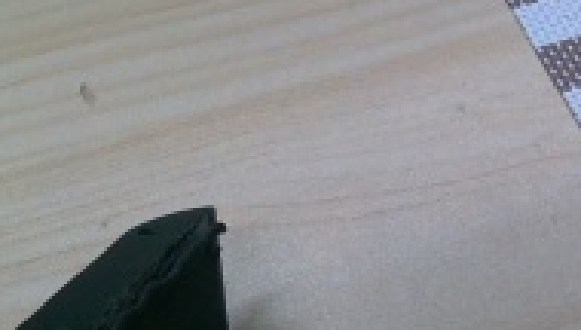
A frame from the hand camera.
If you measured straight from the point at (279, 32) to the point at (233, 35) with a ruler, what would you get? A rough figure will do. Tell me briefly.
Estimated: 1 centimeter.
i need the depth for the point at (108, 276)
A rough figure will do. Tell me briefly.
About 8 centimeters.
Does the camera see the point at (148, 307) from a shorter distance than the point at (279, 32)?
yes
